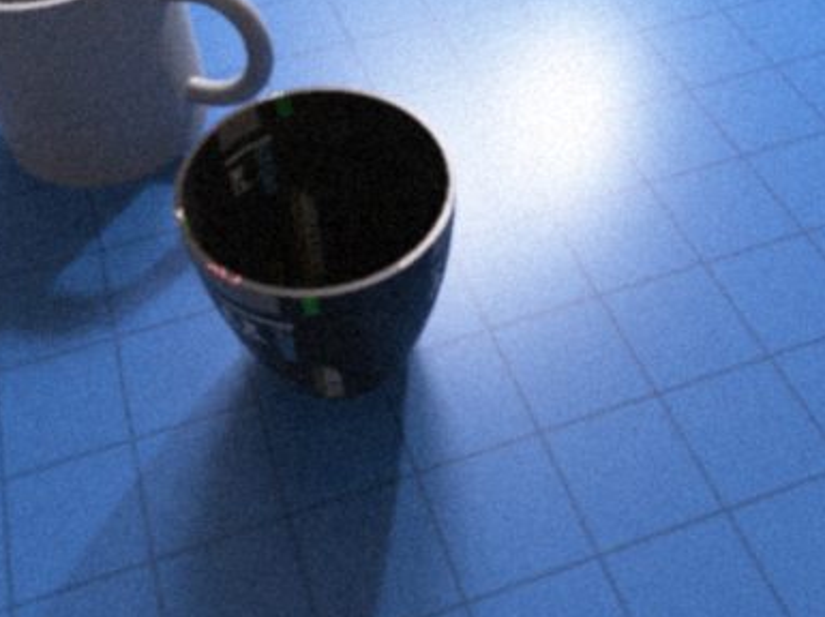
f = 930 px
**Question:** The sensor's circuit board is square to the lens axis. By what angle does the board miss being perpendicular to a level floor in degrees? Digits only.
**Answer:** 56

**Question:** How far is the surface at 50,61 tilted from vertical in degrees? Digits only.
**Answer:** 0

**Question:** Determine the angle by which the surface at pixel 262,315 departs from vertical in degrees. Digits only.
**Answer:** 3

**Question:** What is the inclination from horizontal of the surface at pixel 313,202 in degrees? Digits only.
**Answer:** 78

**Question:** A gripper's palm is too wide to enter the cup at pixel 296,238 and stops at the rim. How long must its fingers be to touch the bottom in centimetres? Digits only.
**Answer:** 8

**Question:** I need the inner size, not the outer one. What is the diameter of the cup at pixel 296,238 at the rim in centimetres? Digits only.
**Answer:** 7

